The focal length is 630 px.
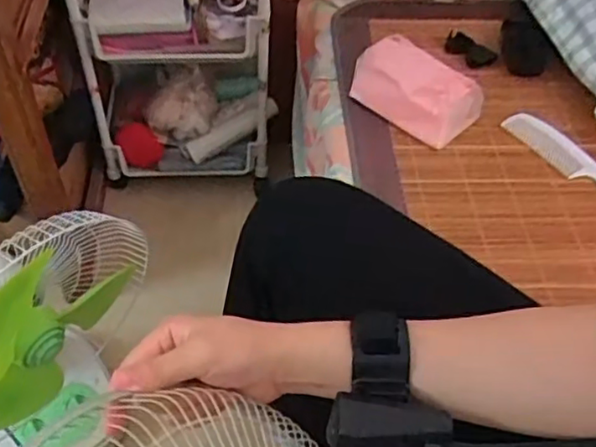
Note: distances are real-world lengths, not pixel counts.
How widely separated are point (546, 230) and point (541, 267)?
60 millimetres

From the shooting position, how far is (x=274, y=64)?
41.52 inches

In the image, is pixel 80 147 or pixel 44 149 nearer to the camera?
pixel 44 149

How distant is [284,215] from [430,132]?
1.196ft

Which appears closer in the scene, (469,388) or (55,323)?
(469,388)

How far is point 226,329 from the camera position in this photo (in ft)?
1.250

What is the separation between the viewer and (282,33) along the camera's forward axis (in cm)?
102.4

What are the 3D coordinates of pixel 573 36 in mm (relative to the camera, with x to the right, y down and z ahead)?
(374, -254, 927)

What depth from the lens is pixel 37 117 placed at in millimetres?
758

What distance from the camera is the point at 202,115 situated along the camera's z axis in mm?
1128

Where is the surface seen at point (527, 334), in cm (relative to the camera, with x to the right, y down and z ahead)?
(14.0, 6.9, 40.0)

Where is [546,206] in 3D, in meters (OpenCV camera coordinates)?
(0.289, -0.018, 0.774)

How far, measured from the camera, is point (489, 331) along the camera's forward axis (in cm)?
40.5

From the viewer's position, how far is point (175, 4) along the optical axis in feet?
3.173

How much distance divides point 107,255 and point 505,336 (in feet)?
1.549

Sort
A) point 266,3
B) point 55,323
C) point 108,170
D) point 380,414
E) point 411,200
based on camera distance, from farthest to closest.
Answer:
point 108,170 > point 266,3 > point 411,200 > point 55,323 > point 380,414

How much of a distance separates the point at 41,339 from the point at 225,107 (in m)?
0.634

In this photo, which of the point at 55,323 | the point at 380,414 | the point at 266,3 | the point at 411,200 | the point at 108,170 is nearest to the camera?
the point at 380,414

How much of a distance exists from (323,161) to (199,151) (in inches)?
15.72

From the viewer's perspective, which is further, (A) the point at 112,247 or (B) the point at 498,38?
(B) the point at 498,38

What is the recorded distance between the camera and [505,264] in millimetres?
705

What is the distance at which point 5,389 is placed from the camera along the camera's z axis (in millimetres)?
670

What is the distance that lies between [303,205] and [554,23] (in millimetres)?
636
